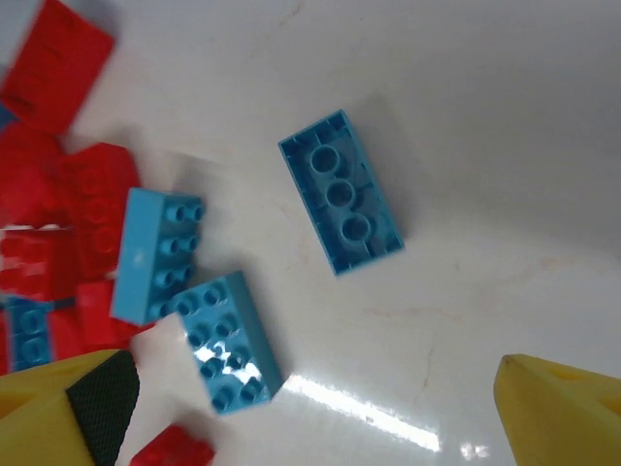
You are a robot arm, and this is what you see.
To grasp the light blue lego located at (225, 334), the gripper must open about 35 millimetres.
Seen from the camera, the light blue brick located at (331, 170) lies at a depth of 167 millimetres.
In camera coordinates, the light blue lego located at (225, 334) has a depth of 182 millimetres.
